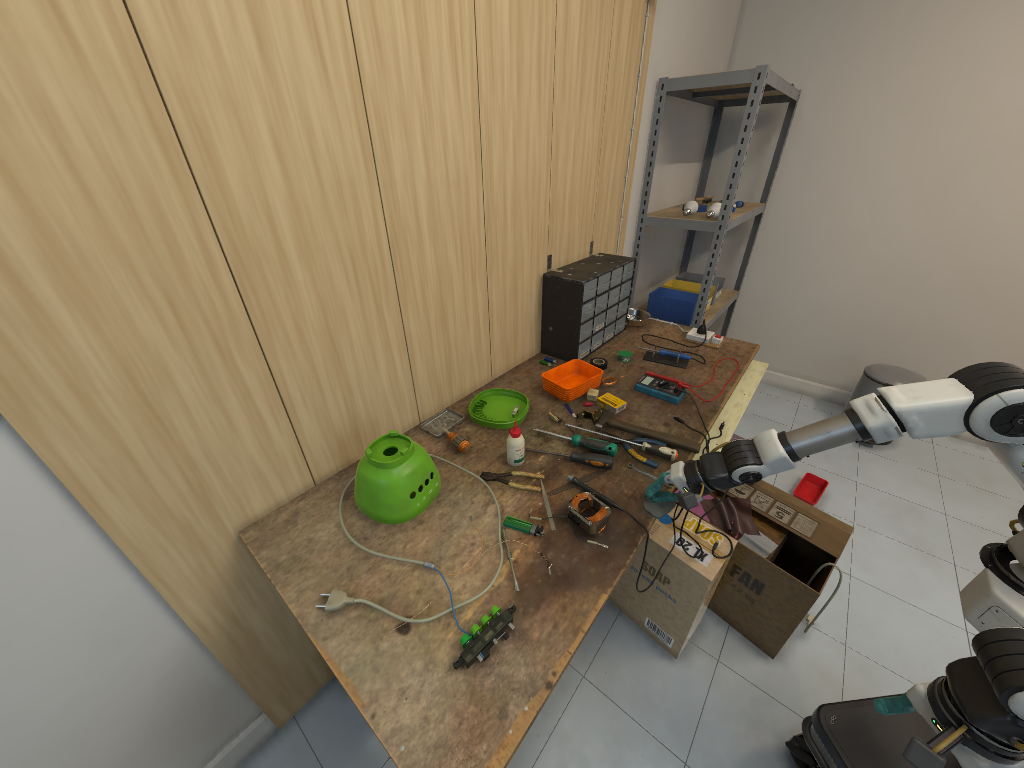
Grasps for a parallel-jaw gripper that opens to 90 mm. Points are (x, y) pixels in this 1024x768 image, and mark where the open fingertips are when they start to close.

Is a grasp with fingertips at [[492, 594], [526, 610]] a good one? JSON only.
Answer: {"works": false, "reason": "slips"}

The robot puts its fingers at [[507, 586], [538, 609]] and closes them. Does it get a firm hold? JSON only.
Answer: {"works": false, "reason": "misses"}

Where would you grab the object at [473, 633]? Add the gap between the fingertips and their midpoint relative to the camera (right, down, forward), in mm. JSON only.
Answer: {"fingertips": [[473, 614], [503, 655]], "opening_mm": 77, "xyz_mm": [-38, 391, 590]}

